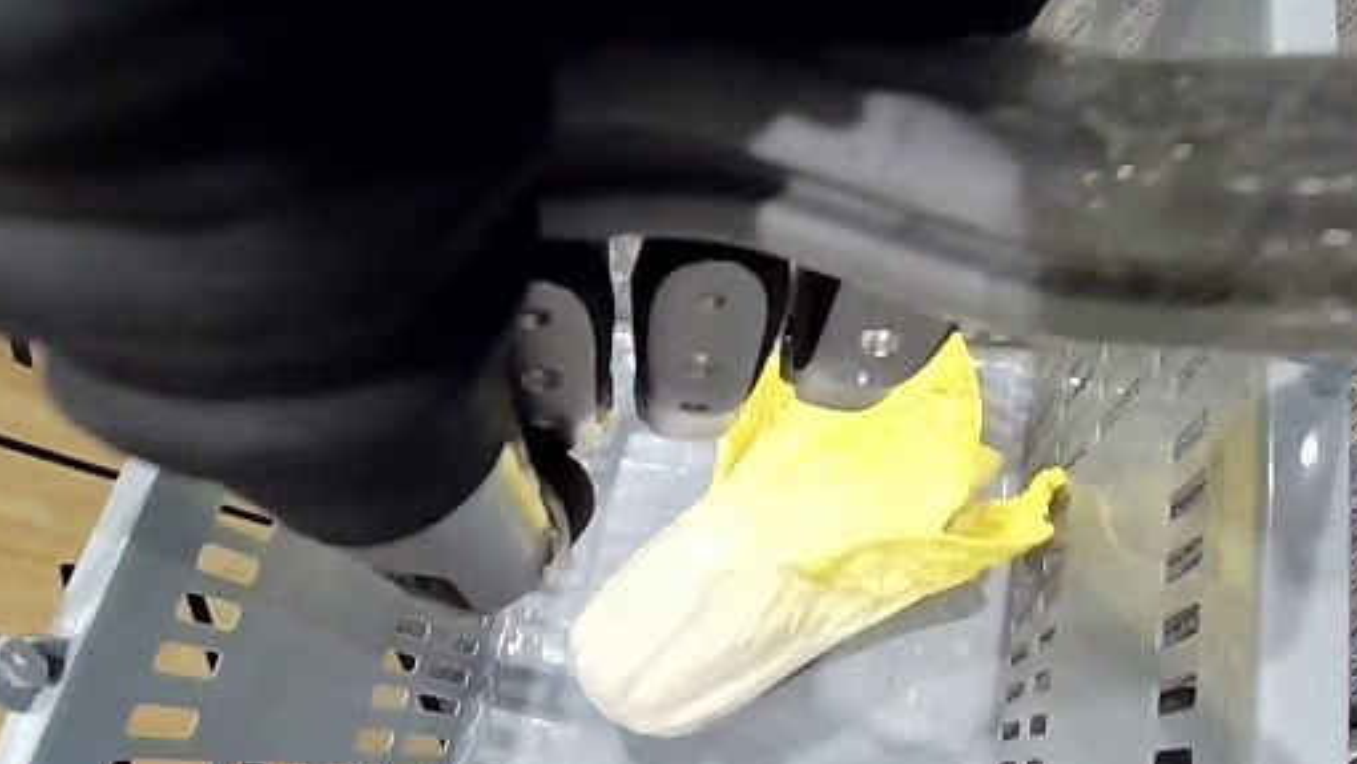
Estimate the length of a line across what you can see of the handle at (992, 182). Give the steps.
Physical span ≈ 2.0 cm
Edge pixels: (986, 324), (999, 47)
Span in the image = √((999 - 986)² + (324 - 47)²) = 277 px
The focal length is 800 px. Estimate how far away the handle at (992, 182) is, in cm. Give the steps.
Depth = focal length × physical span / span in the image = 800 × 2.0 / 277 = 5.8 cm
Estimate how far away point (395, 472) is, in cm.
6.9
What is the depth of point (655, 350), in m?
0.101
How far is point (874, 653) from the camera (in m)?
0.308
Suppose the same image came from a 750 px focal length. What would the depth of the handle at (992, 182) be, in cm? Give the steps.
Depth = focal length × physical span / span in the image = 750 × 2.0 / 277 = 5.4 cm
